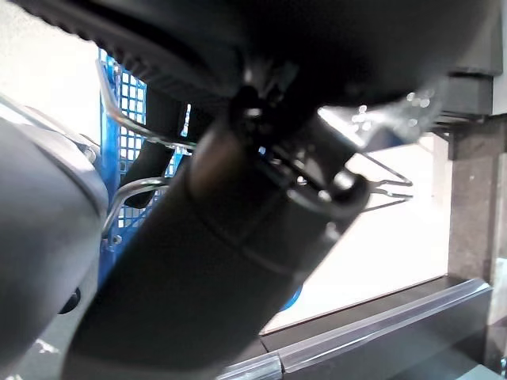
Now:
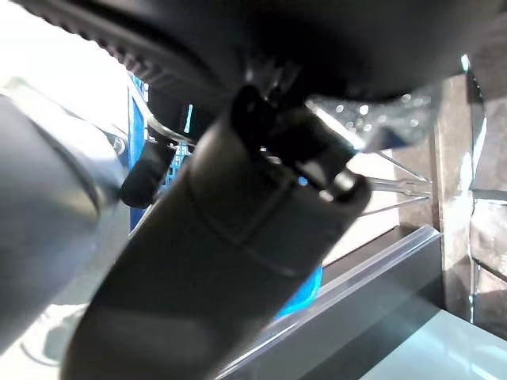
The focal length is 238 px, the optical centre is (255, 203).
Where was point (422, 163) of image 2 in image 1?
[481, 221]
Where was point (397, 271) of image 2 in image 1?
[454, 312]
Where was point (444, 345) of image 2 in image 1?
out of view
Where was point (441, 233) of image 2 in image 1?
[491, 288]
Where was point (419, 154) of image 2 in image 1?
[479, 213]
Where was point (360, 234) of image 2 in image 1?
[415, 274]
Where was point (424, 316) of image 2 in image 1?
[465, 365]
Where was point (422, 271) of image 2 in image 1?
[472, 320]
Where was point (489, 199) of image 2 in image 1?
out of view
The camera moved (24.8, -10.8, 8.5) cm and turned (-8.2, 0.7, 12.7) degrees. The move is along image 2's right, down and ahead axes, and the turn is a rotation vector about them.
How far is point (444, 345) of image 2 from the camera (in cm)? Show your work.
In image 1: out of view, so can't triangulate
Depth ≈ 73.1 cm
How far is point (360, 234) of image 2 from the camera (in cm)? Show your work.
In image 1: (415, 274)
Lens distortion: small
Corrected for the turn = (415, 274) rotated by (8.2, -0.7, -12.7) degrees = (415, 203)
Shift in x = 415 - 360 = 55 px
Pixels from centre = 415 - 255 = 160 px
Depth = (focal length × move right - pixels from centre × move ahead) / shift = (238 × 24.8 - 160 × 8.5) / 55 = (5902.4 - 1360) / 55 = 4542.4 / 55 = 82.6 cm
